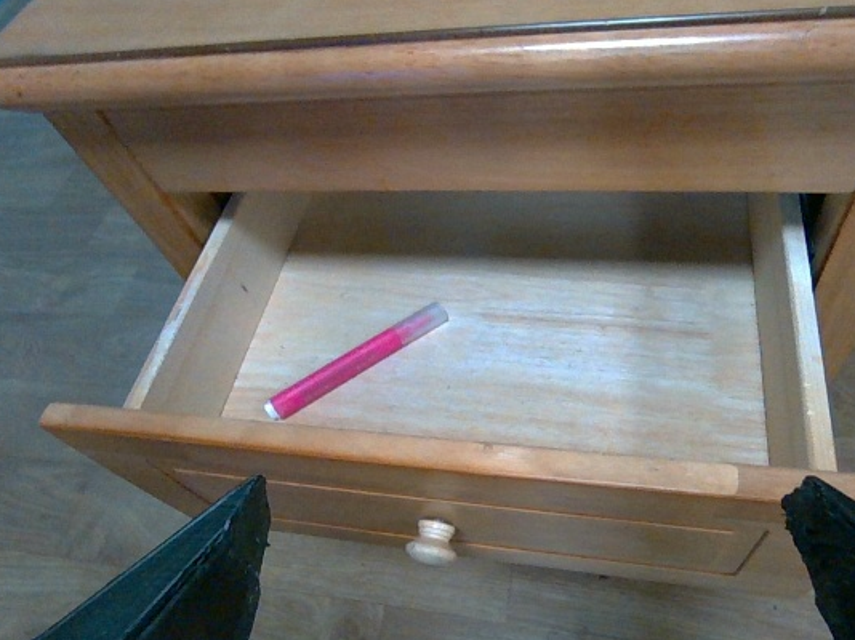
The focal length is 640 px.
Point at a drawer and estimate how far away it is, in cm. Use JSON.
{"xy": [614, 412], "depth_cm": 37.0}
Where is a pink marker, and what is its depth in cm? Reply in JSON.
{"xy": [375, 349], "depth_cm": 41.1}
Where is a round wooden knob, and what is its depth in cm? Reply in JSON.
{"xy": [431, 549], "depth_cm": 29.9}
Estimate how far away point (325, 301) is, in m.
0.45
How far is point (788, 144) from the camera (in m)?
0.27
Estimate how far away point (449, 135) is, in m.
0.30
